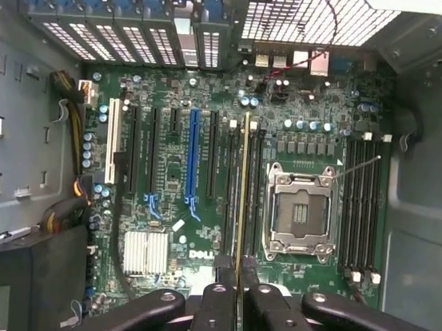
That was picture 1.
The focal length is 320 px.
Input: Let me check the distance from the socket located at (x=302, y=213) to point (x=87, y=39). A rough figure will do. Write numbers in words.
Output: Ten inches.
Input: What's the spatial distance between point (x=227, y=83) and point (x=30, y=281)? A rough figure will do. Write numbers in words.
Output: Ten inches.
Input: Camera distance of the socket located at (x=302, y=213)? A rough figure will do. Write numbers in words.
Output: Thirteen inches.
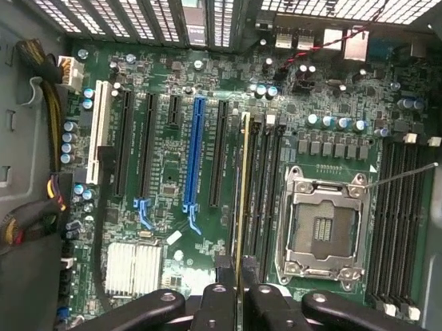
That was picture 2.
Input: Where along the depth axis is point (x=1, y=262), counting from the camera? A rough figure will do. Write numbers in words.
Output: Seven inches.
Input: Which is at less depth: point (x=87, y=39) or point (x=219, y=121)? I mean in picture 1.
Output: Point (x=87, y=39).
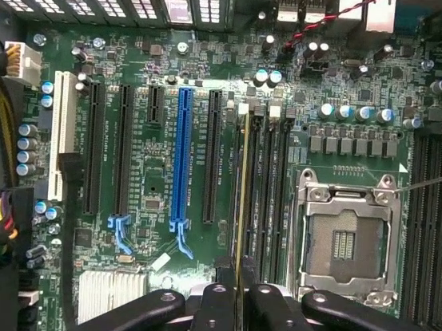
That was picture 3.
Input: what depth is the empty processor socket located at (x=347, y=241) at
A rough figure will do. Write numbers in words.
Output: Nine inches.
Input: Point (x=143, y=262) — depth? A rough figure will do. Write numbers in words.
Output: Nine inches.
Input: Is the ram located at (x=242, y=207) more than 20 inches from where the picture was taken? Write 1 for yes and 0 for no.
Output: 0
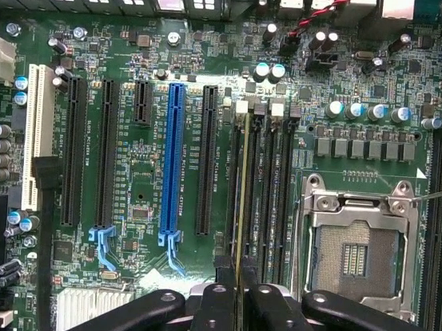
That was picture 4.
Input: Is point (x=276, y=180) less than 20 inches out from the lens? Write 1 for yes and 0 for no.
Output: 1
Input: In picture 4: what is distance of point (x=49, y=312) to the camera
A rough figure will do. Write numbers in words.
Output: Eight inches.
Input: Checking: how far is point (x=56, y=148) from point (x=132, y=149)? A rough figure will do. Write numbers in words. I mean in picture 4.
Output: Two inches.
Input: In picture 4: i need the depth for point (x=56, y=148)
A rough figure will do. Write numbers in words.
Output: Eight inches.
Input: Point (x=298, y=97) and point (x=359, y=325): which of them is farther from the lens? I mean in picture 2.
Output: Point (x=298, y=97).
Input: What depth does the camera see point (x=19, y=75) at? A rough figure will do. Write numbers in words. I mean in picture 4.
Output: Eight inches.
